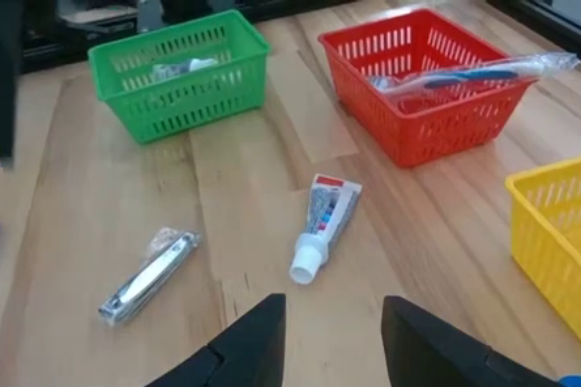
In a sideways sweep starting at the far right edge of the camera view, does the gripper line up with the nail clipper at (150, 277) before or after its current spot?

after

Suppose someone rolled the nail clipper at (150, 277) directly at the tube at (319, 226). Would it head toward the left or right of the photo?

right

